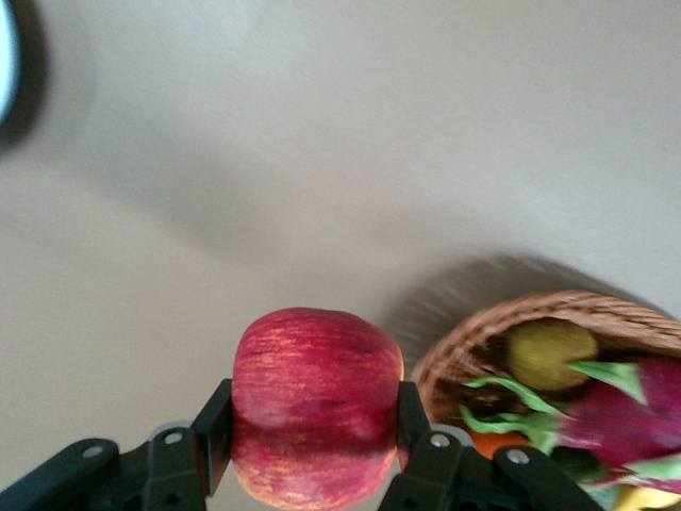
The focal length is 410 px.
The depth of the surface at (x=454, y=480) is 3.9 inches.
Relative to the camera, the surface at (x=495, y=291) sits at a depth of 14.4 inches.
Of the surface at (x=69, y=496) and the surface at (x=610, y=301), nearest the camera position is the surface at (x=69, y=496).
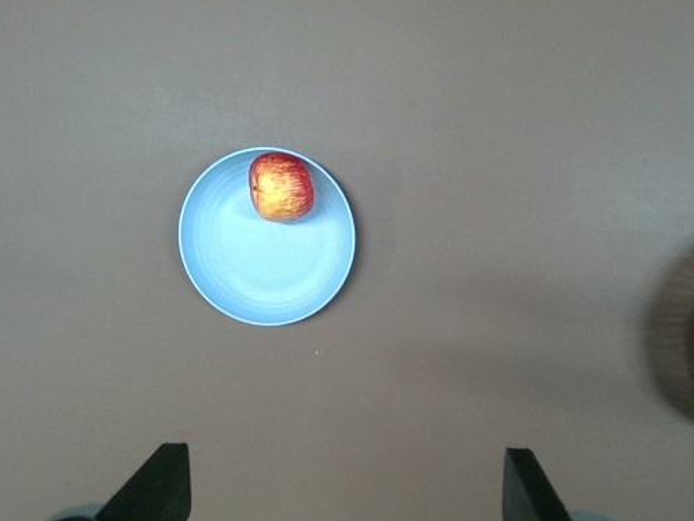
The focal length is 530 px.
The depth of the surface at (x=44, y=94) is 25.0 inches.
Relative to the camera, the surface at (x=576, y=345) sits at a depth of 23.9 inches.
